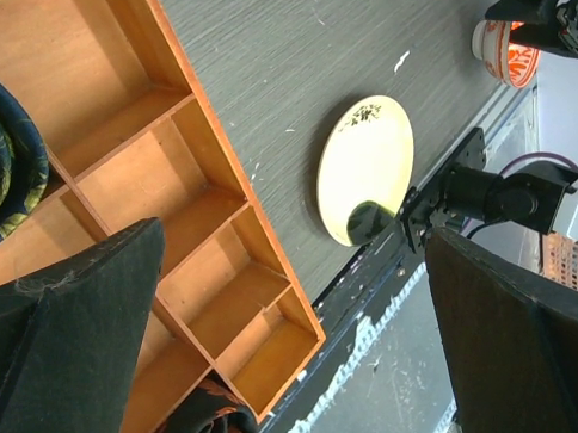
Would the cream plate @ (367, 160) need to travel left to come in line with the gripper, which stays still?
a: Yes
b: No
a
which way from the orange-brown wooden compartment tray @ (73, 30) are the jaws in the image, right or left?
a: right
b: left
a
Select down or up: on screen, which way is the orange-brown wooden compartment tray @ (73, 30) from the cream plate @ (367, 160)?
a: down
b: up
b
